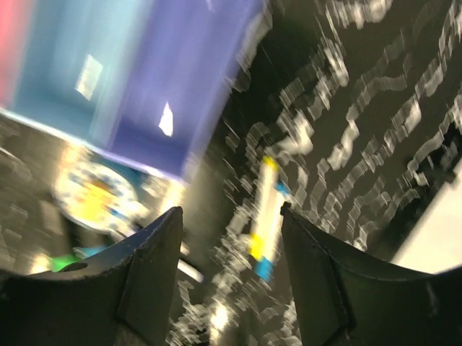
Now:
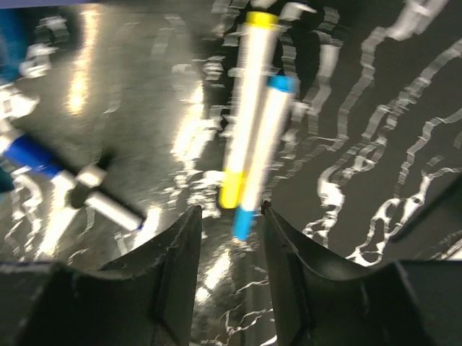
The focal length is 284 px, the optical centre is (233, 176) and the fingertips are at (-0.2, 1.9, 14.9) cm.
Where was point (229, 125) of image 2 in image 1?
[254, 209]
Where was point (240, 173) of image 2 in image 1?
[261, 239]
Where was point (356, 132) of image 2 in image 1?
[321, 209]
